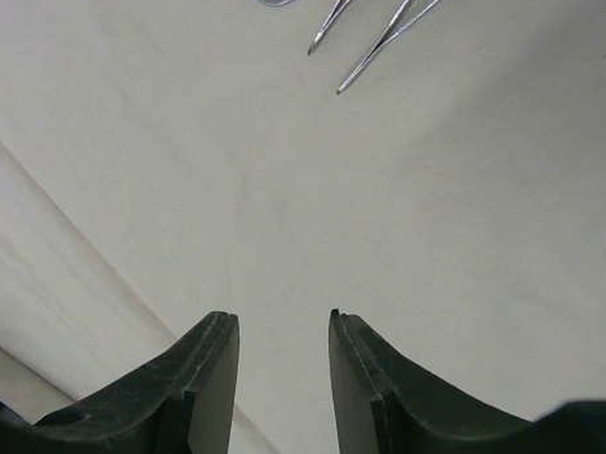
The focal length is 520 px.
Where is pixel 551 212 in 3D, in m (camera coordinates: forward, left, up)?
(0.236, -0.112, 0.006)

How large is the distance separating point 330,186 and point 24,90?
0.216 metres

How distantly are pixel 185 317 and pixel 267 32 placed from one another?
0.205m

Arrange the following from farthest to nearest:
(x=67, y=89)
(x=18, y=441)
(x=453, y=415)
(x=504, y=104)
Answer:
(x=67, y=89), (x=504, y=104), (x=453, y=415), (x=18, y=441)

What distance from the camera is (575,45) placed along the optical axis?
20.6 centimetres

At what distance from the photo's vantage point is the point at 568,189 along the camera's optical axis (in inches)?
9.02

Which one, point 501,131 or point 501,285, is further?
point 501,285

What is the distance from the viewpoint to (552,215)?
236mm

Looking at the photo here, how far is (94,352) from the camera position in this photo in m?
0.429

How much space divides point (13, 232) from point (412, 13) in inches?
13.49

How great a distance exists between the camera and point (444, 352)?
290 mm

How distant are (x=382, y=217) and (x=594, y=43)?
0.385 feet

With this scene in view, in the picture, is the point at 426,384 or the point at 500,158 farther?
the point at 500,158

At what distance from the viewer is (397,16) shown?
0.227 m

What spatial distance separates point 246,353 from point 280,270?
0.080 meters

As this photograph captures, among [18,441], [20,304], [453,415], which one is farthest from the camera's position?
[20,304]

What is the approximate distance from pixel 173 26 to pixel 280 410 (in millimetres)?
260

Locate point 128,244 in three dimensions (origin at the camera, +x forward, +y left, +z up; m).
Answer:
(0.354, 0.121, -0.012)

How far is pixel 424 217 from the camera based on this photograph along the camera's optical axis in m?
0.261

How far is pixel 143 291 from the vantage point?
1.212 feet

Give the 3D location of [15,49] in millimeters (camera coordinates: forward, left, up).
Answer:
(320, 181, 112)

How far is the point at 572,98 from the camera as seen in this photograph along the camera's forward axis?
0.214 m

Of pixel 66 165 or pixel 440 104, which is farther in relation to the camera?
pixel 66 165
